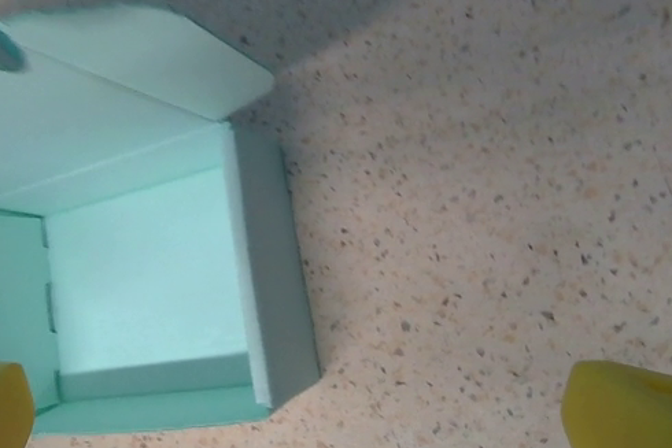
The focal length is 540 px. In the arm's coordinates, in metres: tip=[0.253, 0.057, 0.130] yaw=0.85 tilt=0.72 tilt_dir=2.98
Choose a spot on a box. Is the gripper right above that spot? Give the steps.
Box: at (140, 278)
Where the gripper would land: (429, 317)
Gap right in the image ≈ -0.137 m
Gap up in the image ≈ 0.014 m
Image right, in the arm's axes = (cos(yaw), sin(yaw)) = (cos(0.85), sin(0.85)) = (0.660, 0.751)
Image up, in the arm's axes = (-sin(yaw), cos(yaw)) = (-0.751, 0.660)
Move = gap right × image right + gap up × image up = -0.137 × (0.660, 0.751) + 0.014 × (-0.751, 0.660) = (-0.101, -0.094) m
Target = tip + move = (0.253, 0.057) + (-0.101, -0.094) = (0.152, -0.037) m
Length of the move = √((-0.101)² + (-0.094)²) = 0.138 m
Lined up (within 0.02 m)? 0.138 ≥ 0.02, so no
